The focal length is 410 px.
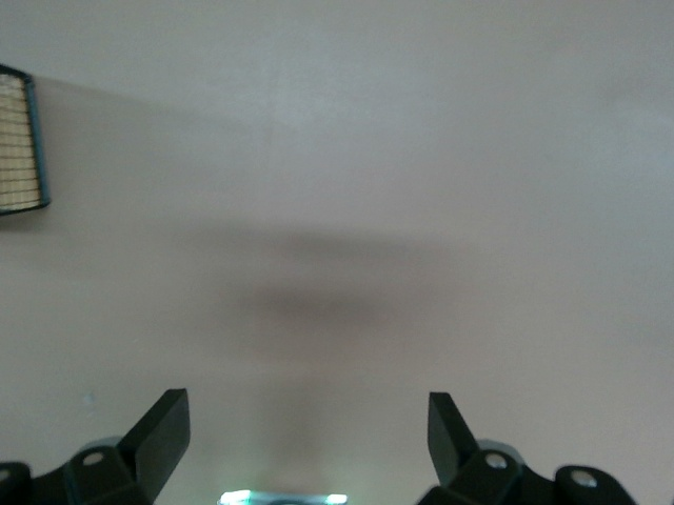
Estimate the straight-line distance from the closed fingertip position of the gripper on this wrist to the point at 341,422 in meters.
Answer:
0.497

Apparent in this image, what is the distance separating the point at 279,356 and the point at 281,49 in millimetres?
406

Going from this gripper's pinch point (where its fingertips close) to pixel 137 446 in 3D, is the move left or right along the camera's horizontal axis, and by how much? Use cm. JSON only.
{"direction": "left", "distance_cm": 4.7}

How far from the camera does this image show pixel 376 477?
64.9 centimetres

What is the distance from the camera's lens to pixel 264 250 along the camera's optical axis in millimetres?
547

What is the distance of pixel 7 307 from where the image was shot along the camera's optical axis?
1.770 feet

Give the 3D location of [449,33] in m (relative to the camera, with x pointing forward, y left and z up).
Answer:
(0.499, -0.135, 0.273)

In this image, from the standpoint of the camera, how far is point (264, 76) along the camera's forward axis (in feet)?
1.625

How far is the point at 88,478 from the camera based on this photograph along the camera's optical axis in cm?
9.9

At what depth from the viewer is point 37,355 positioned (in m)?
0.558

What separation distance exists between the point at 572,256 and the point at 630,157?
153mm

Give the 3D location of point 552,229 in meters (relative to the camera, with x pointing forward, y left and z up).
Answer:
(0.571, -0.300, 0.034)

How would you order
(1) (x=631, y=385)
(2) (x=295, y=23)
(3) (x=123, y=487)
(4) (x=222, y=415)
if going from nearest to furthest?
1. (3) (x=123, y=487)
2. (2) (x=295, y=23)
3. (4) (x=222, y=415)
4. (1) (x=631, y=385)

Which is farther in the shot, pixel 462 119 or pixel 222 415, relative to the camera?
pixel 222 415

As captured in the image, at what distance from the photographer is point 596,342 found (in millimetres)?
620

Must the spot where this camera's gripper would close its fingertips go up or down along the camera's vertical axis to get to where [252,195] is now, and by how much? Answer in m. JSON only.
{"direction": "up", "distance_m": 0.136}

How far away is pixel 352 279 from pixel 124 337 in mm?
326

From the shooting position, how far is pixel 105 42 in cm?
47.3

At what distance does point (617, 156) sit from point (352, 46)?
0.388 meters

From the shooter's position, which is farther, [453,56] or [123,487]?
[453,56]

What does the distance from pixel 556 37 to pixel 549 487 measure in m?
0.571

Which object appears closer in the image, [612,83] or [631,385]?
[612,83]

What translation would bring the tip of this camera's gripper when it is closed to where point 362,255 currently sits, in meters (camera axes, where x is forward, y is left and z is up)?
(0.394, -0.042, 0.058)

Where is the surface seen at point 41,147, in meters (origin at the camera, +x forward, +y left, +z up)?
(0.493, 0.364, 0.130)

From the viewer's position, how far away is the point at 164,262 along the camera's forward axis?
0.541 m

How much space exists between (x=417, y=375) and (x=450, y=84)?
1.341ft

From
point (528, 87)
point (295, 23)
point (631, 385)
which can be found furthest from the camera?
point (631, 385)
